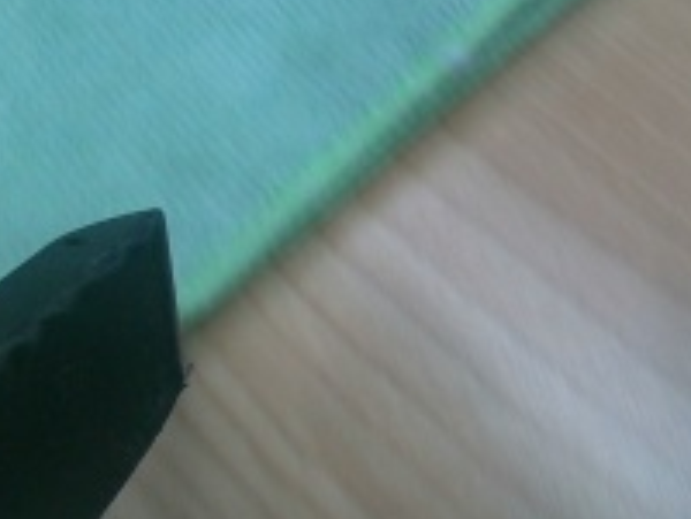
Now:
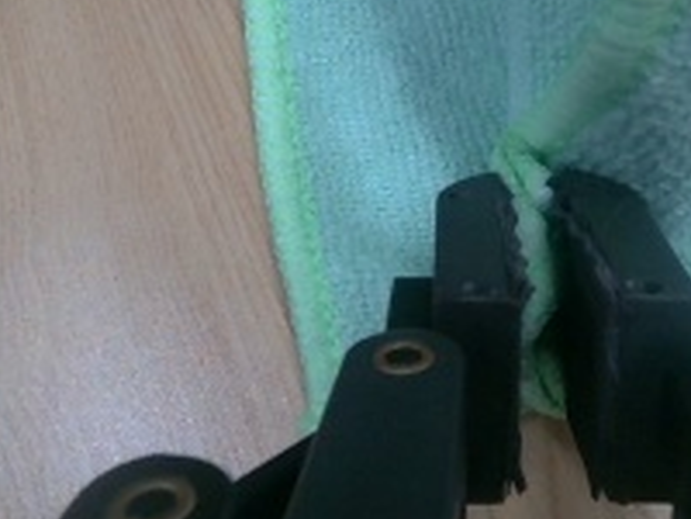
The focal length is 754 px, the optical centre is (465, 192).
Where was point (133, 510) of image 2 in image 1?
on the gripper
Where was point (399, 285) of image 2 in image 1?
on the gripper
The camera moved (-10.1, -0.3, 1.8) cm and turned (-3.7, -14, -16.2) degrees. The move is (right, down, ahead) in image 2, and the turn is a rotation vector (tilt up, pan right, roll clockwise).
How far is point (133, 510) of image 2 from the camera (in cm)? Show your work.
Same point in image 1: it moves with the camera, so can't triangulate
Depth by eye: about 5.5 cm
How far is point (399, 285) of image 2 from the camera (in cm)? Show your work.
Same point in image 1: it moves with the camera, so can't triangulate
Depth by eye: about 8.6 cm
